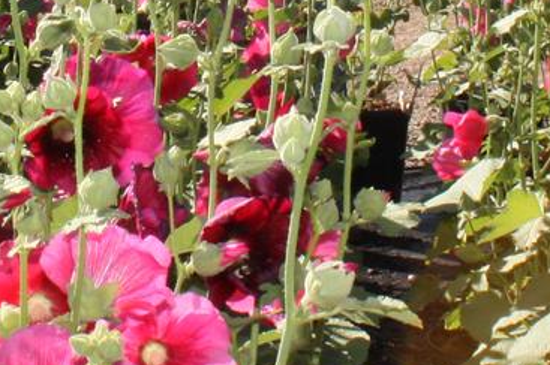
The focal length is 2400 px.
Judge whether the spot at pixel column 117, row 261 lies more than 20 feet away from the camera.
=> no
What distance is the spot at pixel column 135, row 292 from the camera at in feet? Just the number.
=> 8.0
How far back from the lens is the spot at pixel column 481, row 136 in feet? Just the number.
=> 11.8
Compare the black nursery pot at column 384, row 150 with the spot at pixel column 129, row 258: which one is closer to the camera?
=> spot at pixel column 129, row 258
